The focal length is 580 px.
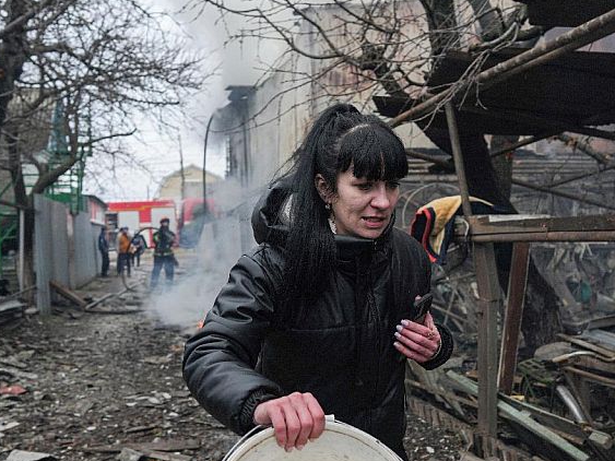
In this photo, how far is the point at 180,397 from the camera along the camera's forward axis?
24.2ft

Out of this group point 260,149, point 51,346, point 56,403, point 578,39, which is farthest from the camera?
point 260,149

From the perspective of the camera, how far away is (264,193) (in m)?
1.98

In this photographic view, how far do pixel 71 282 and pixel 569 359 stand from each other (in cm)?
1660

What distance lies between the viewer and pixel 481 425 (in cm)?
491

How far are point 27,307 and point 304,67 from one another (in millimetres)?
12515

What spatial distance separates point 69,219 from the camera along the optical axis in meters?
18.7

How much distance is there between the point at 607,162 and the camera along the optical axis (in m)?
7.50

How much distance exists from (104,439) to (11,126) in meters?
9.22

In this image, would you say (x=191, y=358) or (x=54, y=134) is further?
(x=54, y=134)

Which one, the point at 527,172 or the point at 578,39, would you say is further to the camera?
the point at 527,172

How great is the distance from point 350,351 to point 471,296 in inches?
308

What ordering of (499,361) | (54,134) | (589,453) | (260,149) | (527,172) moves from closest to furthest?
(589,453) → (499,361) → (527,172) → (54,134) → (260,149)

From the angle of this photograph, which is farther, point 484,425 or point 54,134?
point 54,134

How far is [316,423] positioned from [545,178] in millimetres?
15183

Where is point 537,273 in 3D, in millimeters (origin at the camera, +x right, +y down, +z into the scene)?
(3095, 586, 7677)

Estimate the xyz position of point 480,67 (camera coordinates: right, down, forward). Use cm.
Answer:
(125, -117, 425)

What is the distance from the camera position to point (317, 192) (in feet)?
6.24

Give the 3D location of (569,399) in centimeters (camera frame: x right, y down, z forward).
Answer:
(234, 151, 503)

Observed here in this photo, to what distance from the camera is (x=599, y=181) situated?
494 inches

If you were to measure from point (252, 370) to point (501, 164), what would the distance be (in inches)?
285

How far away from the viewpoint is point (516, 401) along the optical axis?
4866mm

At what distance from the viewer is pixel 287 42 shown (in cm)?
626
